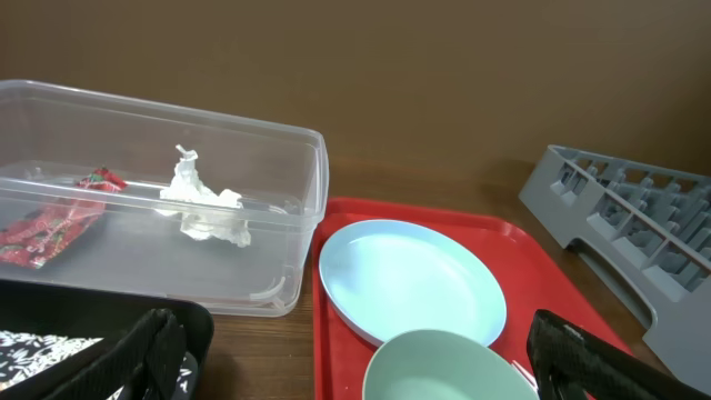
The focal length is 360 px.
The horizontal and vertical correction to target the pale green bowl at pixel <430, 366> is 0.056 m right and 0.156 m down.
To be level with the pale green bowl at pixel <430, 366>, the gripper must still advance 0.116 m.
